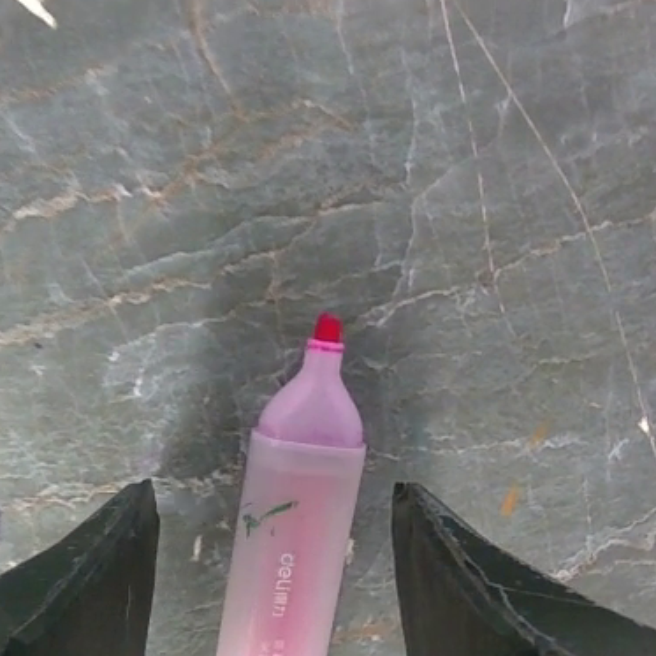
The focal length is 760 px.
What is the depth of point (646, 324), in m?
0.166
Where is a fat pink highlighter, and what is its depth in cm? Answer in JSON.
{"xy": [305, 461], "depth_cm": 14.9}
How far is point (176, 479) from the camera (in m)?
0.161
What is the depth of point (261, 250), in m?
0.154
